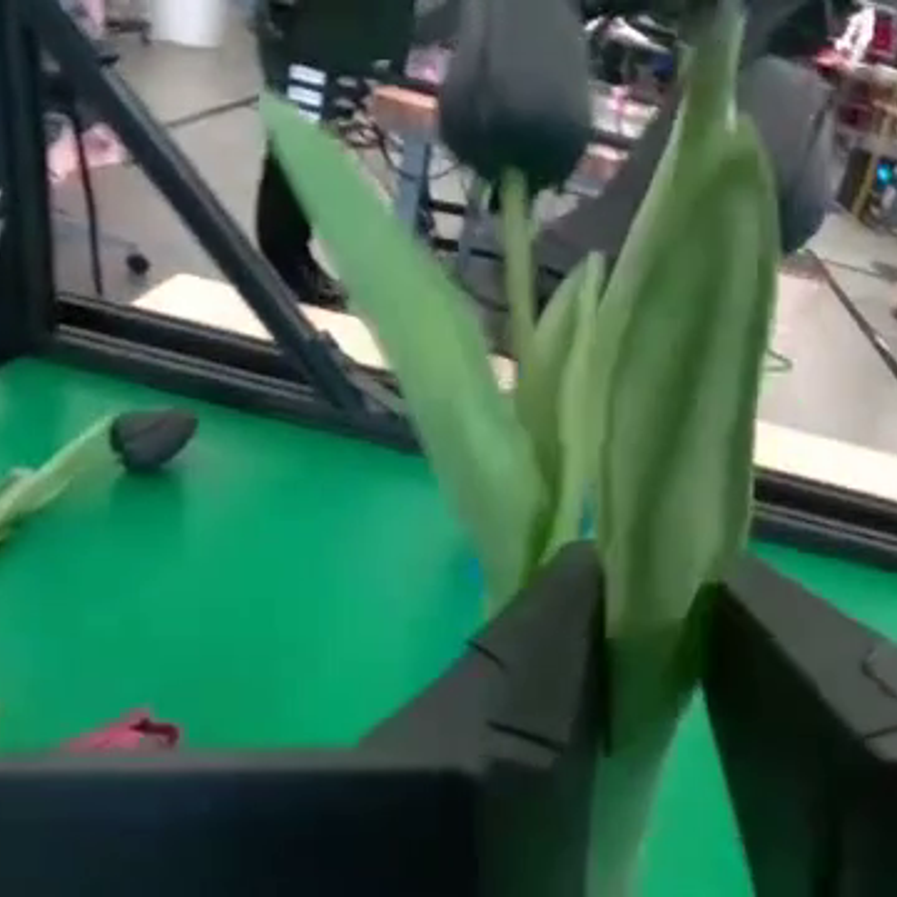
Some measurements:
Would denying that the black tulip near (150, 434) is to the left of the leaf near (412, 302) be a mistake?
Yes
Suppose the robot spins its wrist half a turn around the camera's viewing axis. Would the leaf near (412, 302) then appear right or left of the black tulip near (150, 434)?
Left
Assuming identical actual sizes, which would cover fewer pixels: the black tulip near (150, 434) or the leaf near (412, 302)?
The black tulip
